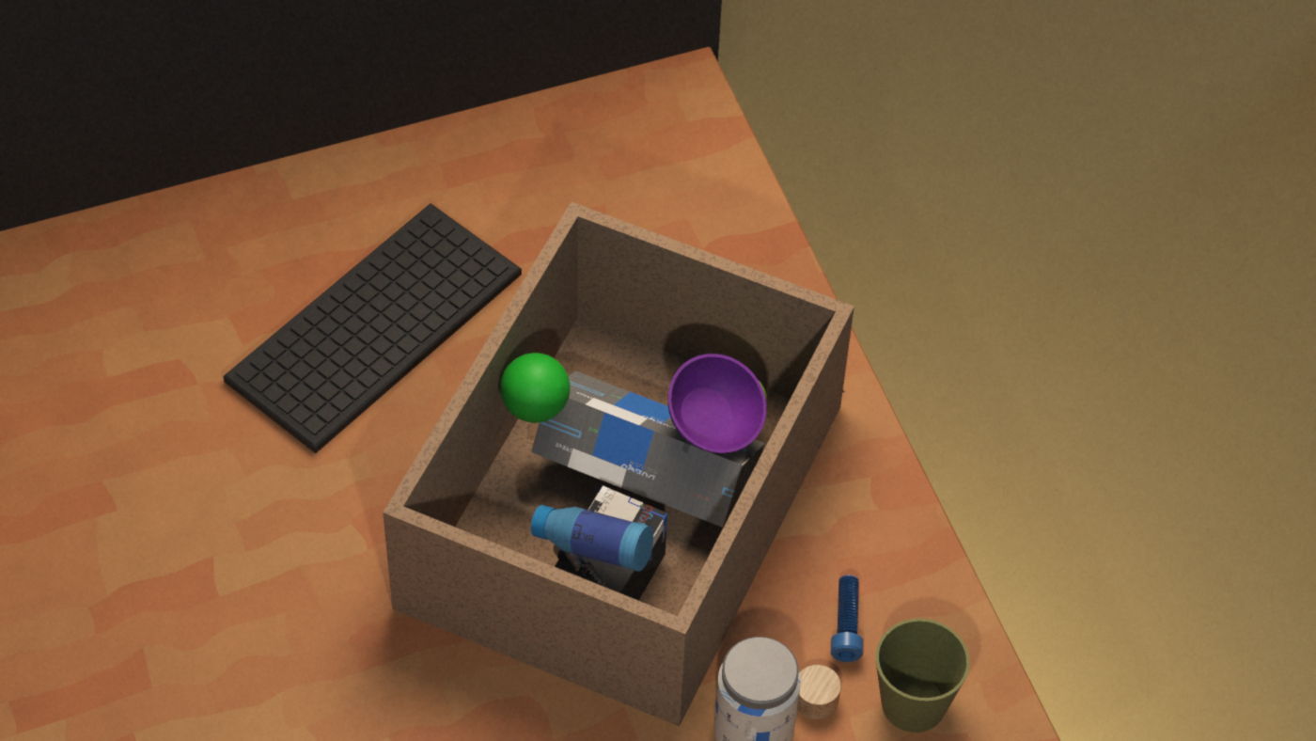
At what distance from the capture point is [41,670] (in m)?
2.659

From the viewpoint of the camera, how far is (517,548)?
274.7 centimetres

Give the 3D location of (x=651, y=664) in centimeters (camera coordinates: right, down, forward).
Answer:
(-0.6, 26.6, 257.2)

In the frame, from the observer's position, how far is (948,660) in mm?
2633

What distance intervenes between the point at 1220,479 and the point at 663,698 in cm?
123.2

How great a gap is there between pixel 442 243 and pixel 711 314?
31.9 cm

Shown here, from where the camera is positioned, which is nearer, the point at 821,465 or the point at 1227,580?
the point at 821,465

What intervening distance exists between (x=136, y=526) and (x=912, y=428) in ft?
3.995

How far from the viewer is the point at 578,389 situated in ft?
9.052

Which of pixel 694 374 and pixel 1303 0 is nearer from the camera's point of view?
pixel 694 374

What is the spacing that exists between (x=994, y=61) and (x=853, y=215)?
0.353 metres

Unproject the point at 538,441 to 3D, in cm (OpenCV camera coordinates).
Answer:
(-11.6, 6.9, 275.3)

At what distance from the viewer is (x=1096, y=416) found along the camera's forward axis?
12.002 feet

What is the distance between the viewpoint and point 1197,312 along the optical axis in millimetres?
3760

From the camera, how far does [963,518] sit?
356.2 cm

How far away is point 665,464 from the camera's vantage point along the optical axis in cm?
271.6

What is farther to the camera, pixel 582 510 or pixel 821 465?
pixel 821 465
